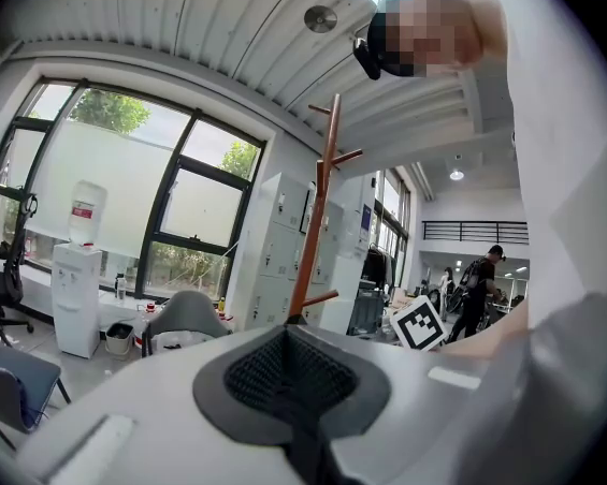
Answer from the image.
In this image, is the spot at pixel x=304, y=178 over 3.1 feet away from the camera?
Answer: yes
what is distance of the spot at pixel x=282, y=231 to the camera
Answer: 4.5 feet
What depth does the camera see the spot at pixel x=222, y=281 at?
Answer: 5.7 feet
Estimate the distance from the camera to the spot at pixel x=280, y=263.
Answer: 4.5 feet
How far is the spot at pixel x=337, y=142 from me, looking through this camera?
Answer: 7.3 feet
Check whether the distance from the camera to the spot at pixel x=256, y=276 exceeds 2 feet.
Answer: yes
How far into the scene is the spot at pixel x=283, y=239, counting from the camera?
Answer: 4.5 feet
